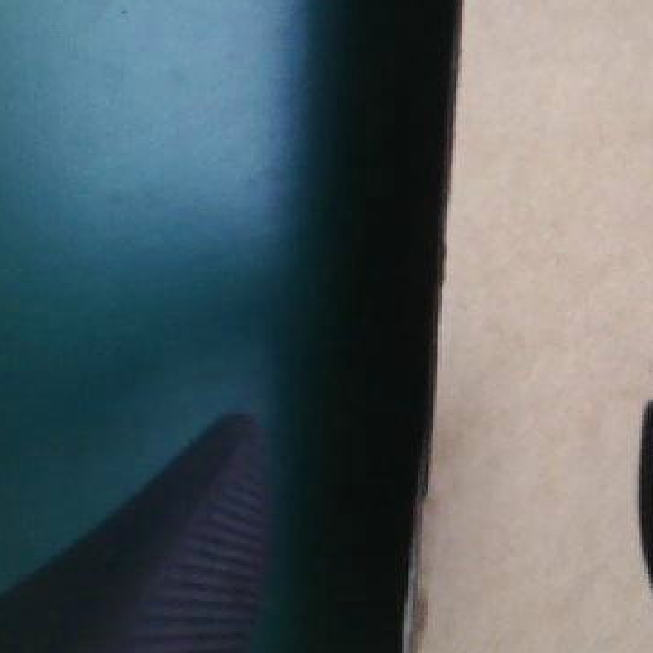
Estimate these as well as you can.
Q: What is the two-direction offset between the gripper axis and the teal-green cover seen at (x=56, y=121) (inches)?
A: 2.5 in left, then 1.5 in up
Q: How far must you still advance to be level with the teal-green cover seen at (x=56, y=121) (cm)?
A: 4.3 cm
